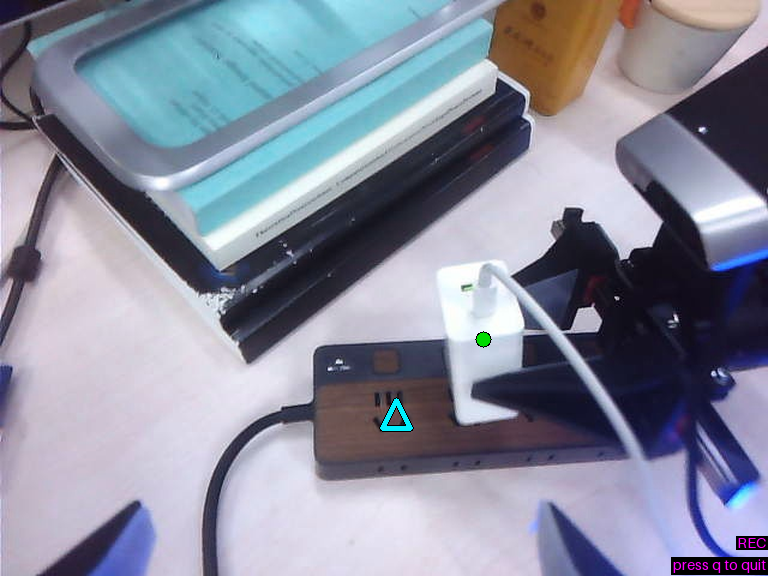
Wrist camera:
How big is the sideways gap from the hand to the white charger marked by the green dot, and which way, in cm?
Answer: right: 4.5 cm
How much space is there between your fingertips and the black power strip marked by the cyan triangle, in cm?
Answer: approximately 21.2 cm
